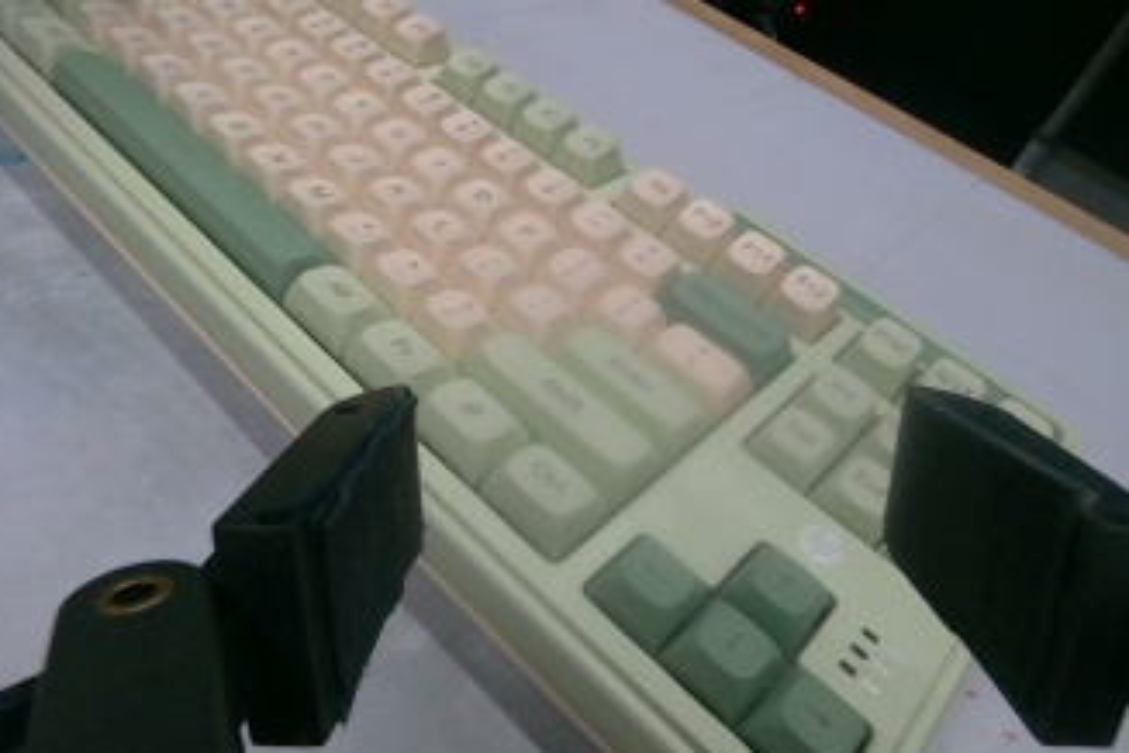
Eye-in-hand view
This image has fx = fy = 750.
Which of the Ctrl key @ (540, 492) or the green spacebar would a right-to-left scan of the image pass over second? Return JSON. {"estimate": "the green spacebar"}
If the green spacebar were shoved straight away from the Ctrl key @ (540, 492), which way would it slide in the camera's view, left or right? Return JSON. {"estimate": "left"}
Which of the green spacebar or the Ctrl key @ (540, 492) survives longer if the picture is cropped upward from its bottom? Return JSON. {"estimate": "the green spacebar"}
